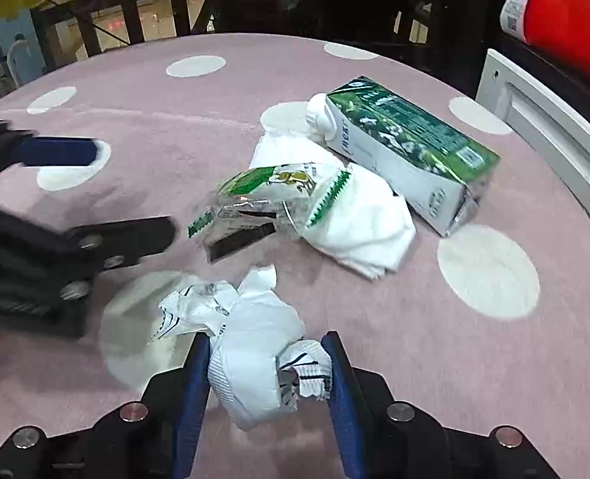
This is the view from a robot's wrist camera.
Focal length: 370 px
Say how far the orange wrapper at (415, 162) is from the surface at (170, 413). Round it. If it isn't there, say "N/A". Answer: N/A
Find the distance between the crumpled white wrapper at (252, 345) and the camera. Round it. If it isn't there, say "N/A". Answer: 11 centimetres
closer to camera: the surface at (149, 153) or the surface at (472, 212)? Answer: the surface at (472, 212)
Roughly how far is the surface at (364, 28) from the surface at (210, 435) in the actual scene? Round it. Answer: 123 centimetres
